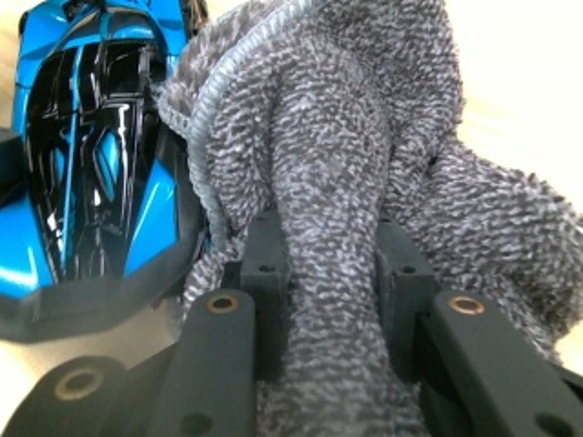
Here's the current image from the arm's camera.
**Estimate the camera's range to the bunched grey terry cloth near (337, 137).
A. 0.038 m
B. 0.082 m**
B. 0.082 m

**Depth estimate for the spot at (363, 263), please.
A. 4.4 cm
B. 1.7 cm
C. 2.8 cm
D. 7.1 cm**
D. 7.1 cm

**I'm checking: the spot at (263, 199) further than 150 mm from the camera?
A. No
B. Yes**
A. No

